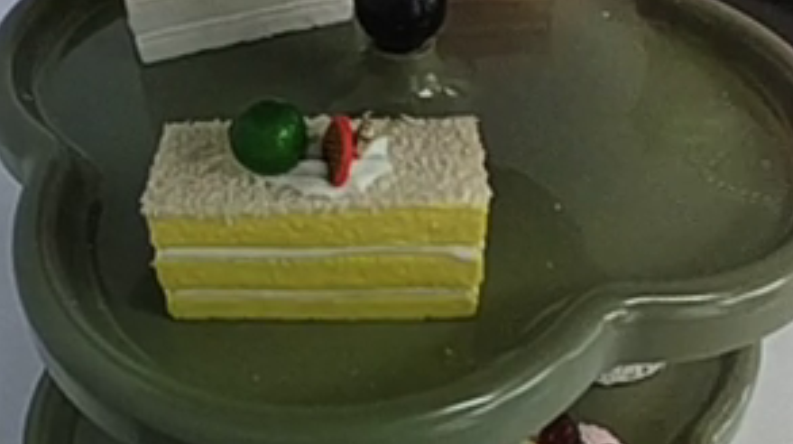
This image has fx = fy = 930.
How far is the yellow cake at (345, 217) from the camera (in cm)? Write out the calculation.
True size ~ 6.4 cm
Edges: (147, 217), (485, 217)
Size in pixels = 485 - 147 = 338 px
Distance = focal length * true size / size in pixels = 930 * 6.4 / 338 = 17.6 cm
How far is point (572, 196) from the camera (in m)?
0.213
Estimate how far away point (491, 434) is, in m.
0.168
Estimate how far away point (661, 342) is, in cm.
18.0
